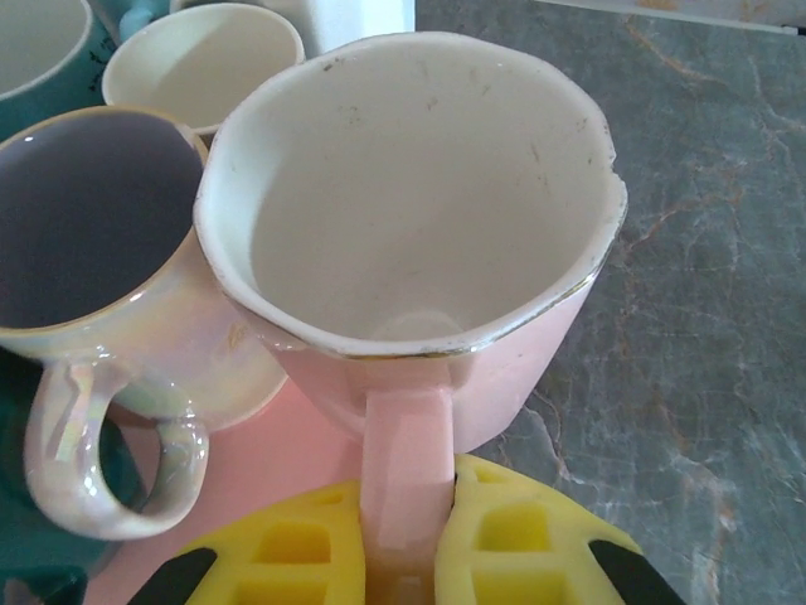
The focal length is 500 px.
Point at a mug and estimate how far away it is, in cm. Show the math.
Position in the image: (113, 213)
Opposite edges: (93, 108), (174, 525)
Size in pixels = √((174 - 93)² + (525 - 108)²) = 425 px
True size ≈ 14.8 cm
Depth = focal length · true size / size in pixels = 500 · 14.8 / 425 = 17.4 cm
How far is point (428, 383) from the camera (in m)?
0.081
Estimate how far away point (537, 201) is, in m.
0.120
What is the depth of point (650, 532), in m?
0.201
